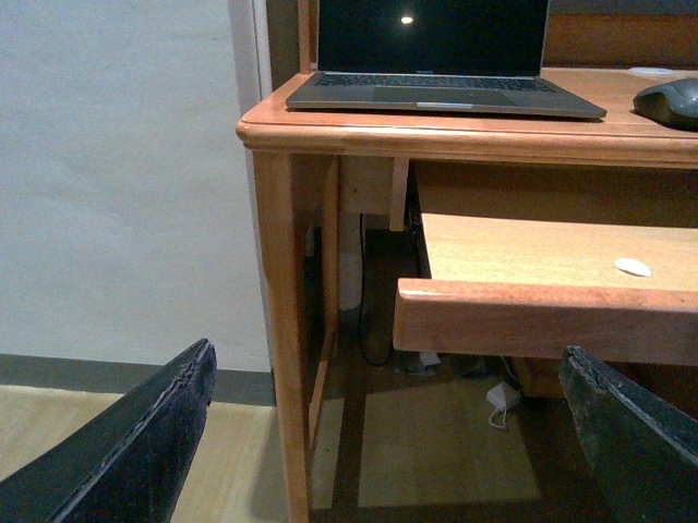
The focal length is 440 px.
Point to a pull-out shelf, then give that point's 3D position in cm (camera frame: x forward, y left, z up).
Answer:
(524, 256), at (34.2, -13.8, 0.9)

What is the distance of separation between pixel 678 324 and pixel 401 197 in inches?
9.11

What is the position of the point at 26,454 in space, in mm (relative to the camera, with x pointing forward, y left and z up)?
(900, 671, -391)

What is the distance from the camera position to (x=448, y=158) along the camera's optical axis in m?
0.38

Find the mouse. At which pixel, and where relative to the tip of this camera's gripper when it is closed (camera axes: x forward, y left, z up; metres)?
[668,100], offset (0.289, -0.280, 0.173)

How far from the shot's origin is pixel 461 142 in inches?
14.42

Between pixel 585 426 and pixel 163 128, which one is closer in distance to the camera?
pixel 585 426

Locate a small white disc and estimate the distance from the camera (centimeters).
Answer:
[633,267], 33.2 centimeters

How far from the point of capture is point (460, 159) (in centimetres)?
37.5

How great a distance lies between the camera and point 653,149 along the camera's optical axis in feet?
1.17

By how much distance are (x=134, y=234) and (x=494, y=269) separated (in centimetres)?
68.3

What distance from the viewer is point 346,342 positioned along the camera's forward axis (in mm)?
1207

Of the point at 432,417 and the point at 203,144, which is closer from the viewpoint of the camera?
the point at 203,144

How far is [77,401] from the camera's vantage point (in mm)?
1021

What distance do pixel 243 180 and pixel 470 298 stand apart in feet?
1.81

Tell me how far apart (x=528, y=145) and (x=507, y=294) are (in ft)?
0.56

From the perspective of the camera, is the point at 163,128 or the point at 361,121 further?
the point at 163,128

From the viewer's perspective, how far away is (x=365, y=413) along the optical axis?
3.285ft

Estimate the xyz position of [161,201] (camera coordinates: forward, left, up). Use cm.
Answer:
(74.9, 32.2, 11.5)

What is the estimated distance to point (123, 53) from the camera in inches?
24.80
